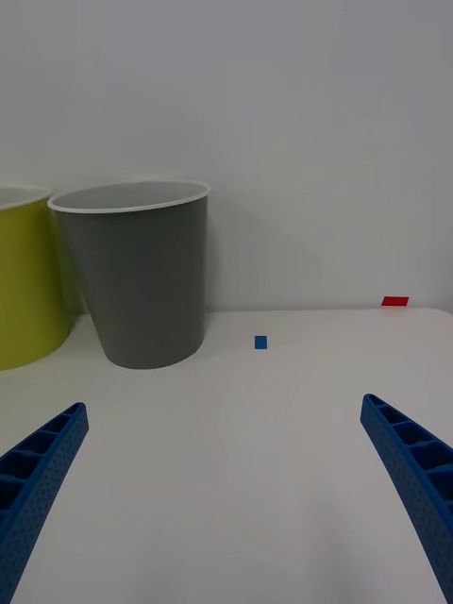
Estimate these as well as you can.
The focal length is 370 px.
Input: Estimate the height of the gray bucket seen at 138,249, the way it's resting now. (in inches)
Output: 9.0
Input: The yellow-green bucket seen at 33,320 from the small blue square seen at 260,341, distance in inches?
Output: 13.2
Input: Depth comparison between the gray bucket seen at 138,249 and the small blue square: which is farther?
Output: small blue square
